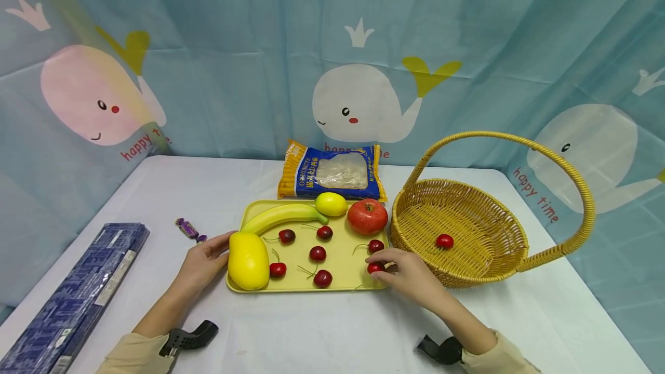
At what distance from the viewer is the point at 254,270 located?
1.309ft

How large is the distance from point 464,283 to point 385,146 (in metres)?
0.40

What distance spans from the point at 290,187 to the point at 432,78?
0.40m

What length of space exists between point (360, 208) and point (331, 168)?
0.492ft

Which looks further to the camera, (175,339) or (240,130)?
(240,130)

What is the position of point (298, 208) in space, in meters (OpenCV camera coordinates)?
(-0.085, 0.051, 0.508)

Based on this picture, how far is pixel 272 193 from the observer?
0.58 meters

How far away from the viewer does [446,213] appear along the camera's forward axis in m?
0.57

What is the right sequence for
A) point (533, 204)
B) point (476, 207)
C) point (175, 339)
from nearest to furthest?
point (175, 339), point (476, 207), point (533, 204)

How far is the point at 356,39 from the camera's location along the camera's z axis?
46.0cm

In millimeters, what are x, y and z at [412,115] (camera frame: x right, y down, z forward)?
(173, -189, 575)

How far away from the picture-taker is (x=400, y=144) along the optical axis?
651mm

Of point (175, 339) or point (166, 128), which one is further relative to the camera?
point (166, 128)

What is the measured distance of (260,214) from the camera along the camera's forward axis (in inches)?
19.36

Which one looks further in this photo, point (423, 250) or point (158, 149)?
point (158, 149)

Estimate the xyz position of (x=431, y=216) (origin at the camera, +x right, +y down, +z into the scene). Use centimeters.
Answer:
(21.7, 7.6, 56.8)

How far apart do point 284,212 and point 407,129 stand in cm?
37.7

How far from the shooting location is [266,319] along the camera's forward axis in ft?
1.28

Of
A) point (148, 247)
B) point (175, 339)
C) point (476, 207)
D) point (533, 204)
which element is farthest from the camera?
point (533, 204)

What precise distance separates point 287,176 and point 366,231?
229 mm

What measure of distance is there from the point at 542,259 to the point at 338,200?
1.174ft

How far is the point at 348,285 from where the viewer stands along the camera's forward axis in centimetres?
43.8

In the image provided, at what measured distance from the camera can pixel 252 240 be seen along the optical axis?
438mm
